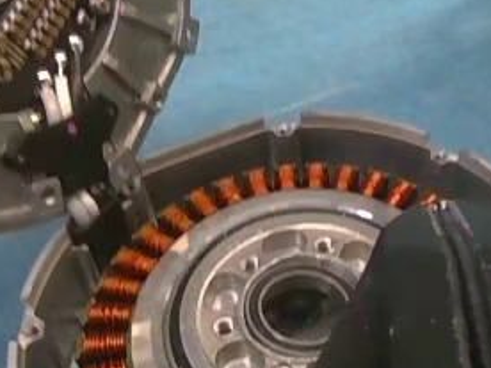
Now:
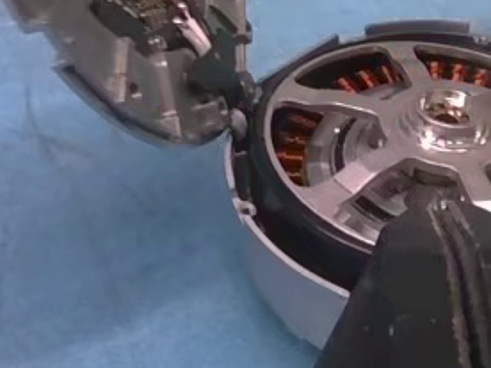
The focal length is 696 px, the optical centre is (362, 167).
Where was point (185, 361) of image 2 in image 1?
out of view
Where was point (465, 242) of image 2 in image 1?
on the gripper
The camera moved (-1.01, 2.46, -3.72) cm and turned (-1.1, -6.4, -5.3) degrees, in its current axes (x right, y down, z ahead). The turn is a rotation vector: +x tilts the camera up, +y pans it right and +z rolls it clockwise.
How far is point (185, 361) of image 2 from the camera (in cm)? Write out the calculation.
Same point in image 1: out of view, so can't triangulate
Depth by eye ≈ 14.8 cm
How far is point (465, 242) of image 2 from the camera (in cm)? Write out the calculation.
Same point in image 1: it moves with the camera, so can't triangulate
Depth by eye ≈ 8.1 cm
